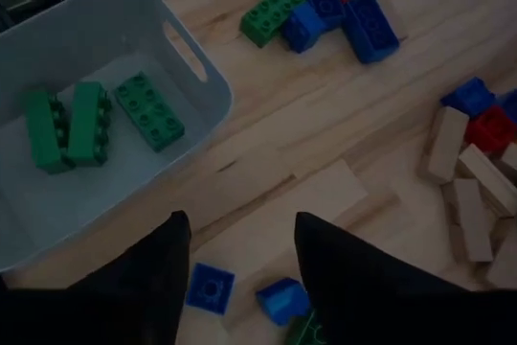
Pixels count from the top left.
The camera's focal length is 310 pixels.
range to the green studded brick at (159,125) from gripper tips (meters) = 0.176
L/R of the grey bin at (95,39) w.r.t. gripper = left
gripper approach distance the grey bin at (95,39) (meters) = 0.185
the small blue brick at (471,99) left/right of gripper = right
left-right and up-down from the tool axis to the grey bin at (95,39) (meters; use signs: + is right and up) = [-0.114, 0.074]
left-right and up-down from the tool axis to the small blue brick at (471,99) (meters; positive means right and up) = [0.240, 0.023]
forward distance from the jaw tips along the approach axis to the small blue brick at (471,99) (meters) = 0.215
